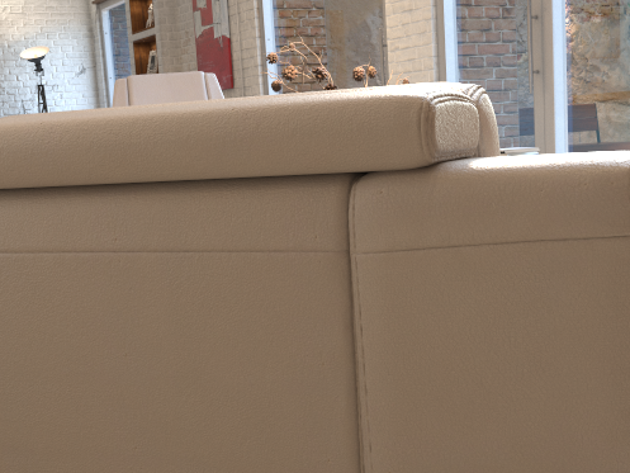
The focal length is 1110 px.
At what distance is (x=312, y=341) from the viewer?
1414 millimetres

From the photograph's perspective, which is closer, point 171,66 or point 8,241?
point 8,241

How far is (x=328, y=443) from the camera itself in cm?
142

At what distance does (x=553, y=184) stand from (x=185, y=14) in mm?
9494

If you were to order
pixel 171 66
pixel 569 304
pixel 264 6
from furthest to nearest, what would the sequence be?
pixel 171 66
pixel 264 6
pixel 569 304

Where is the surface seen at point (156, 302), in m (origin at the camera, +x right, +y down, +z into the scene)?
(-0.21, 0.09, 1.50)

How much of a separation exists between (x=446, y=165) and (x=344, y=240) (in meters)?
0.16

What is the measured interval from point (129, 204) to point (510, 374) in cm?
56

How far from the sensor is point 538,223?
50.1 inches

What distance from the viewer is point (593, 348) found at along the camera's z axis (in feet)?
4.15

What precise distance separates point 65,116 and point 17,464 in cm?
52

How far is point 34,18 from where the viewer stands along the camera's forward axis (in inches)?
504

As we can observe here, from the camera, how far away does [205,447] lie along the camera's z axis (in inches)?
58.8

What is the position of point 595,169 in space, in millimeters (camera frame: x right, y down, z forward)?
(317, -75, 1261)

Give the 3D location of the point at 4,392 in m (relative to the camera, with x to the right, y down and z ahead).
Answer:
(-0.46, 0.23, 1.61)

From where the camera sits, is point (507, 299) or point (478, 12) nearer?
point (507, 299)

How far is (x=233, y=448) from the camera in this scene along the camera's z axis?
4.85 ft

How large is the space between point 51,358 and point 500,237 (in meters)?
0.68

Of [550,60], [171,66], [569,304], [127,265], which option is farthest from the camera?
[171,66]

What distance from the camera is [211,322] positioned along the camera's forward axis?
1467mm

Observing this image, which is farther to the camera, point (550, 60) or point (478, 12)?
point (478, 12)

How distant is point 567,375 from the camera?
4.19ft

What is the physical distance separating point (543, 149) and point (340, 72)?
242 cm
